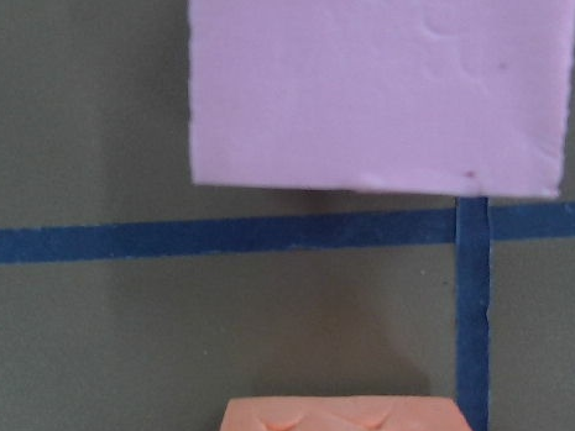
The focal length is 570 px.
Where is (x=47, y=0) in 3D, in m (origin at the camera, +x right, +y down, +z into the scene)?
(-0.061, -0.054, 0.149)

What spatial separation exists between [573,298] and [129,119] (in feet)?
0.432

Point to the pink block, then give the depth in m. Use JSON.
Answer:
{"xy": [382, 62], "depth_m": 0.093}

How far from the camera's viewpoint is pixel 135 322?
6.31 inches

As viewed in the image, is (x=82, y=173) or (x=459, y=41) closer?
(x=459, y=41)

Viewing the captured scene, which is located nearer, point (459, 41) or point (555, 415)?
point (459, 41)

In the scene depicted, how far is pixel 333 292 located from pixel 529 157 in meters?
0.077

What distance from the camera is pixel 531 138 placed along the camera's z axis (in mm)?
94

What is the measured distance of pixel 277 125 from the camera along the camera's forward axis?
3.71 inches

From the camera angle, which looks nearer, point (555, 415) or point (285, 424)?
point (285, 424)

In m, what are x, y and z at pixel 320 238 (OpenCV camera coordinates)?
(0.009, 0.006, 0.157)

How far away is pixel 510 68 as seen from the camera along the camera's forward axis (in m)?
0.093

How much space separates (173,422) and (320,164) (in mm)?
105

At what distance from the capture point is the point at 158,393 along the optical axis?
0.163 metres

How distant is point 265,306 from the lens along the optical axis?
0.160 m

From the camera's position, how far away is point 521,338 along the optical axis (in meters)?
0.161

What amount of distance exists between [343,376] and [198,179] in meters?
0.090

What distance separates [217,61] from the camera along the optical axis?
9.3cm
